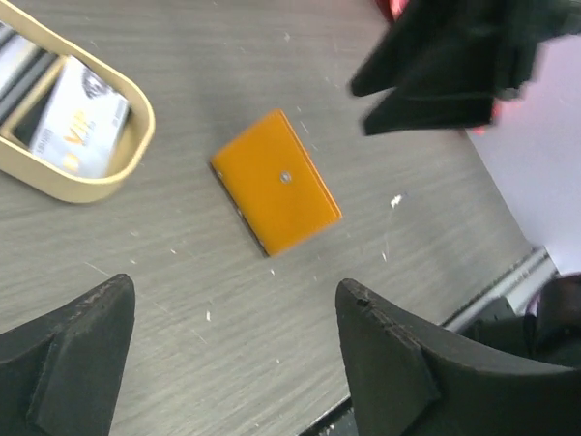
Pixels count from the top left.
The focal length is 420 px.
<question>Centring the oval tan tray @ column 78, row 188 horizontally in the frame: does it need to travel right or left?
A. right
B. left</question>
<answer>A.</answer>
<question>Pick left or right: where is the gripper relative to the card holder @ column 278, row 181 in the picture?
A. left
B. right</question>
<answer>A.</answer>
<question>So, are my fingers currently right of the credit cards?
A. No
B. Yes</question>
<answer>B.</answer>
